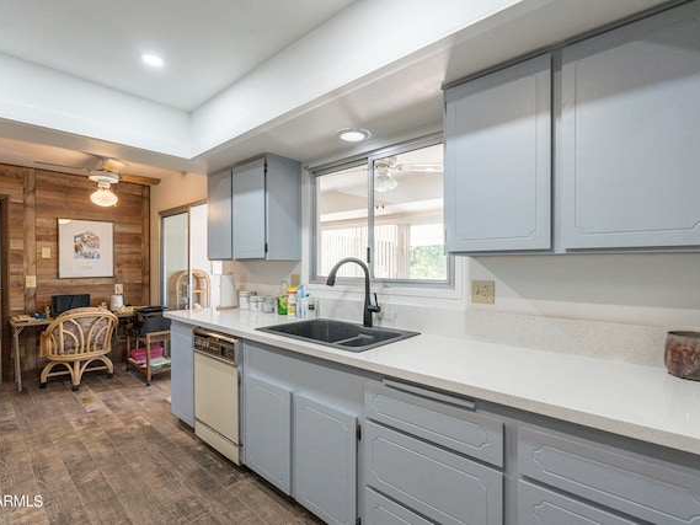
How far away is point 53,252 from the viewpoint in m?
4.37

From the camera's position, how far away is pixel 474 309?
5.96 ft

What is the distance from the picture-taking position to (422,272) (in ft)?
7.17

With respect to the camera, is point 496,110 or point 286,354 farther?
point 286,354

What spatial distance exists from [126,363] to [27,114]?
3.61m

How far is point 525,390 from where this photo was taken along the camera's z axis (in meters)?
1.12

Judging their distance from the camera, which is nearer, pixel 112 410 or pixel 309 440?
pixel 309 440

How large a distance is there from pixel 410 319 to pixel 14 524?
2250mm

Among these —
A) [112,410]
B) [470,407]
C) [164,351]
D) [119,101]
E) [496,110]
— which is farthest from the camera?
[164,351]

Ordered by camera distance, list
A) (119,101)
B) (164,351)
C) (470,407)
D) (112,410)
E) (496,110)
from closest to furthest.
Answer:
(470,407) → (496,110) → (119,101) → (112,410) → (164,351)

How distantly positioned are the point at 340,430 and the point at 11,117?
246 centimetres

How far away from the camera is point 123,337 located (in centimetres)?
474

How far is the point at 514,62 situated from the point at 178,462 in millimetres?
2879

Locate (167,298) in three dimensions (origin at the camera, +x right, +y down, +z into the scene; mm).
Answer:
(-2471, 483, 4869)

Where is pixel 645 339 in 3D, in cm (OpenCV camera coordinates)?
(110, 29, 135)

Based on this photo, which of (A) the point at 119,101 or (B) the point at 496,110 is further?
(A) the point at 119,101

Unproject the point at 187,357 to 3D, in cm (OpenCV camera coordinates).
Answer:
(-121, 70, 267)

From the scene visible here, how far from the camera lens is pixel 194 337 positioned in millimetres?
2535

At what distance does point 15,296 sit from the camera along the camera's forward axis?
13.4 feet

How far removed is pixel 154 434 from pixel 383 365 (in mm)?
2285

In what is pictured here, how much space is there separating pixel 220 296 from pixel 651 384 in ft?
9.81

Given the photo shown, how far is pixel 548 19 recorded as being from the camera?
46.8 inches

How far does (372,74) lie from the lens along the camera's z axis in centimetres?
156
